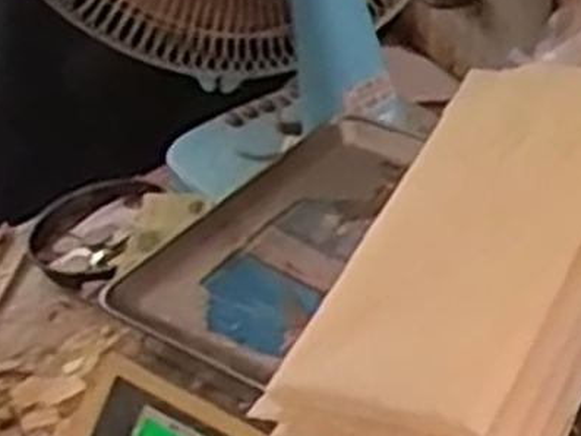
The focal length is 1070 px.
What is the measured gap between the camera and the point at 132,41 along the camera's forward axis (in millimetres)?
987

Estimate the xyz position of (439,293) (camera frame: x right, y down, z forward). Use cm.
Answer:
(6.9, 3.5, 48.9)

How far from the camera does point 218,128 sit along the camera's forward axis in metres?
1.082

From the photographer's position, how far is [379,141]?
796mm

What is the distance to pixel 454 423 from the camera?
0.431m

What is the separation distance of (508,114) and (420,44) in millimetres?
719

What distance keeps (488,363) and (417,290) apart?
6.3 cm

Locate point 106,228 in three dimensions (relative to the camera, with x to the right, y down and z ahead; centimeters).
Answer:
(-16.3, 1.2, 101.4)

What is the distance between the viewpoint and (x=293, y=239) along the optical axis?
684mm

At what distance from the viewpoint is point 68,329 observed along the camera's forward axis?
0.920m

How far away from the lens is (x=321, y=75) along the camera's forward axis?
3.225 ft

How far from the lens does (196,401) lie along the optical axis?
0.621m

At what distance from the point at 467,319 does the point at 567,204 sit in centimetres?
9.2

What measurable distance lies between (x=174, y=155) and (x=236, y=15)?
197 millimetres

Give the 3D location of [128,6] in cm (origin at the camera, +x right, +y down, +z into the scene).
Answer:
(-13.2, -17.7, 95.8)

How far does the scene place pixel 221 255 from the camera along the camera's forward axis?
2.239ft
